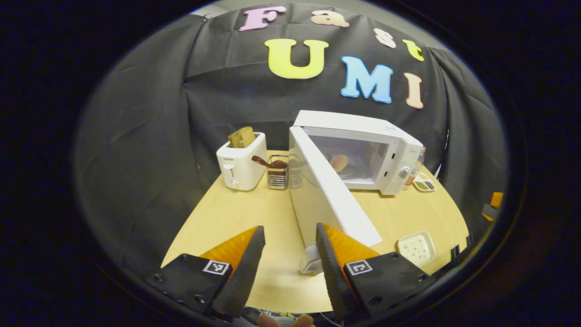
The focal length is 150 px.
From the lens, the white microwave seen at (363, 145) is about 55.4 cm away.
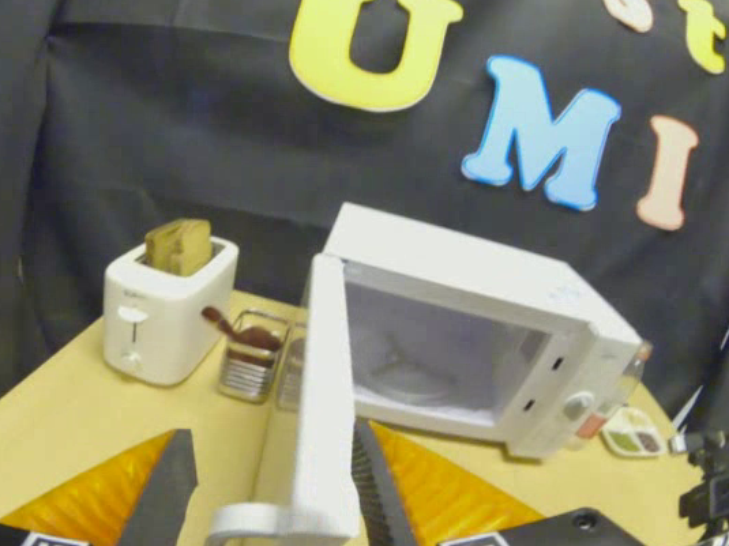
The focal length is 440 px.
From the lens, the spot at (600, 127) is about 88.4 cm away.
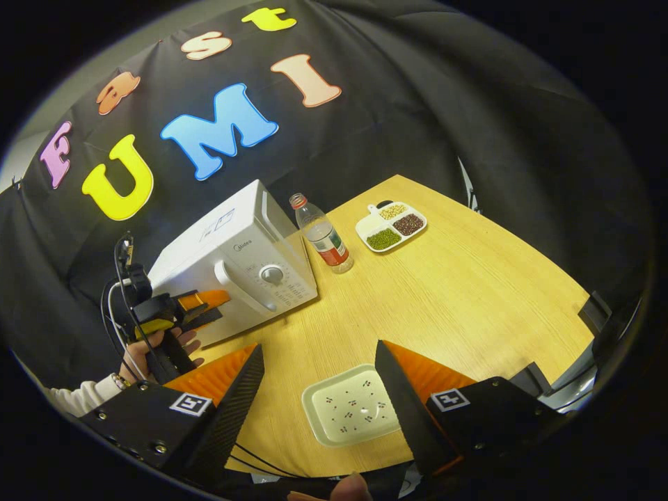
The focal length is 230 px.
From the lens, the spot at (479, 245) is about 37.8 cm away.
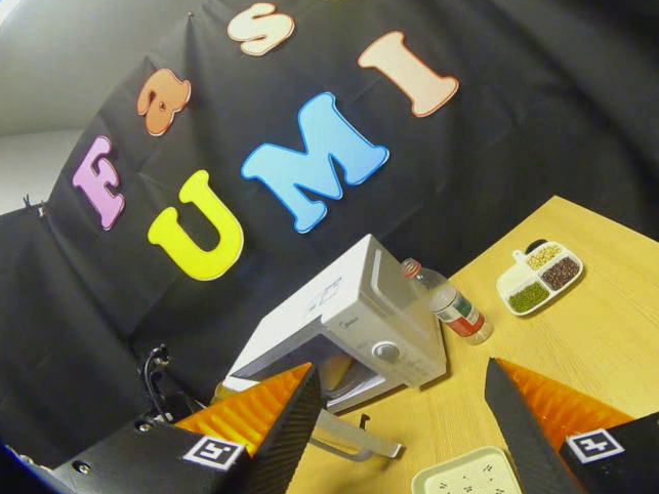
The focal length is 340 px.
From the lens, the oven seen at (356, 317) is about 47.9 cm away.
